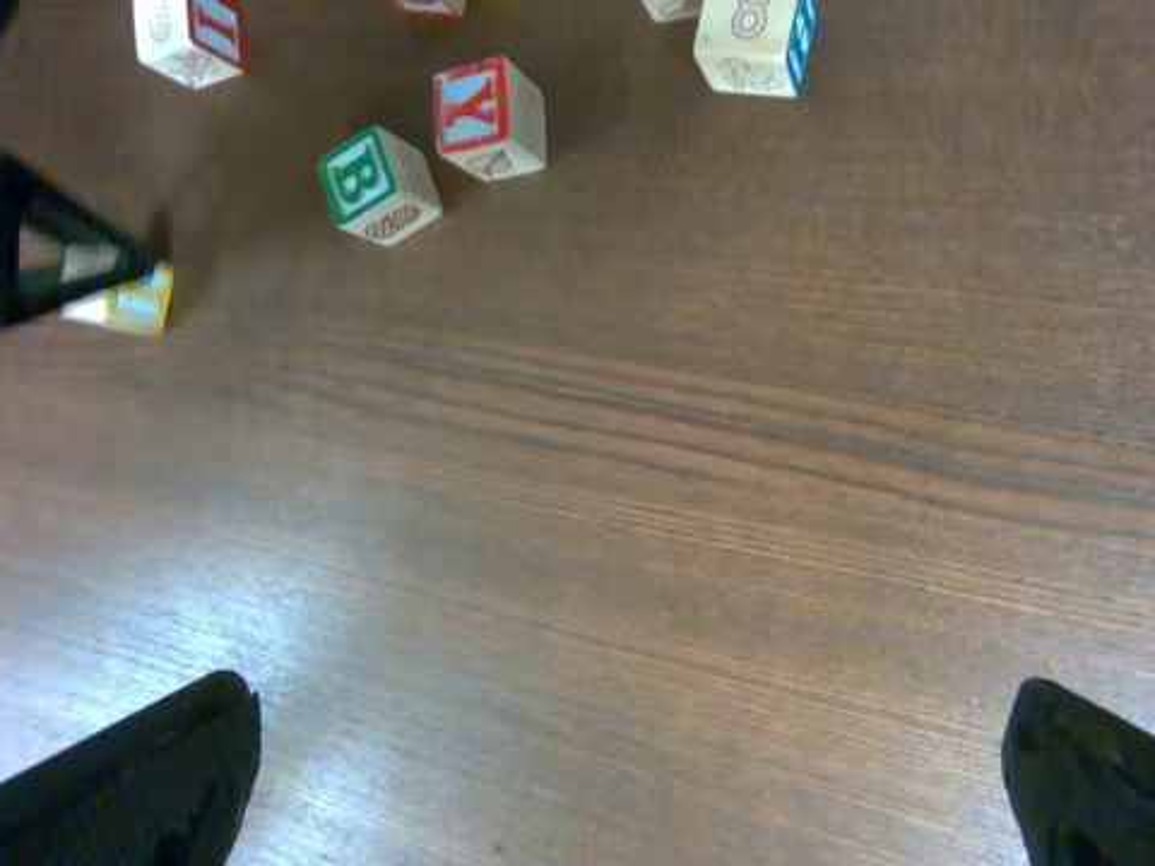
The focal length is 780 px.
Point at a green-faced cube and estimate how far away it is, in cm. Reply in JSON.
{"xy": [381, 193], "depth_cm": 29.5}
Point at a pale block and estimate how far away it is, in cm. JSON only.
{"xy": [487, 99], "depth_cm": 28.1}
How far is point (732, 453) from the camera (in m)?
0.28
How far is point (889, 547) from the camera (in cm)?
26.1
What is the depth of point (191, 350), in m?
0.36
